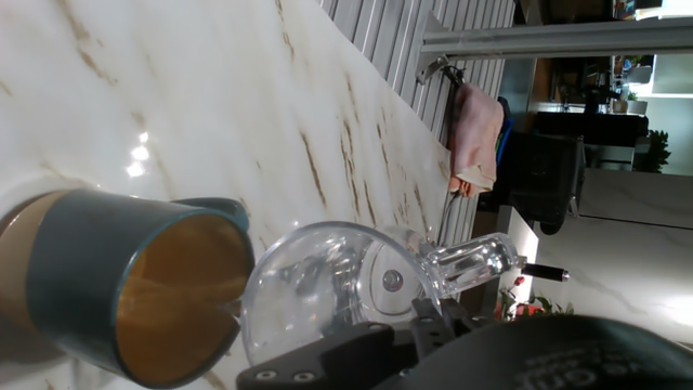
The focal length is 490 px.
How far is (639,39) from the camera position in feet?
1.749

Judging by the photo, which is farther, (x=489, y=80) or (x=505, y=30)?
(x=489, y=80)

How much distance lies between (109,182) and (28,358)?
10.5 centimetres

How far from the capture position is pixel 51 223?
22.7cm

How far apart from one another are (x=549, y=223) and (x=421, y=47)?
2.226 metres

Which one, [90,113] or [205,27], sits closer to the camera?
[90,113]

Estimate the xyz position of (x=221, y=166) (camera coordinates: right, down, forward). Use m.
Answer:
(-0.101, -0.024, 0.374)

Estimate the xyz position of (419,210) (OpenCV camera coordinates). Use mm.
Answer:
(101, 21, 747)

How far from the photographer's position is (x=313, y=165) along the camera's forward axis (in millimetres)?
483

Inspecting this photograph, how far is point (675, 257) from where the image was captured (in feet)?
10.589

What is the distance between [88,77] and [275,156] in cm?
17.6

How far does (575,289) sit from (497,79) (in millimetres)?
2850

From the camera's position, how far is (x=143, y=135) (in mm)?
311

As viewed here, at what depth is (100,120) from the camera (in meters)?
0.285

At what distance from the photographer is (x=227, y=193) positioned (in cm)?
38.3

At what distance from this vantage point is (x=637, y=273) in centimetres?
330.8

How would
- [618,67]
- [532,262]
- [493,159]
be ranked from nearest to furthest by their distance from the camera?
[493,159], [532,262], [618,67]
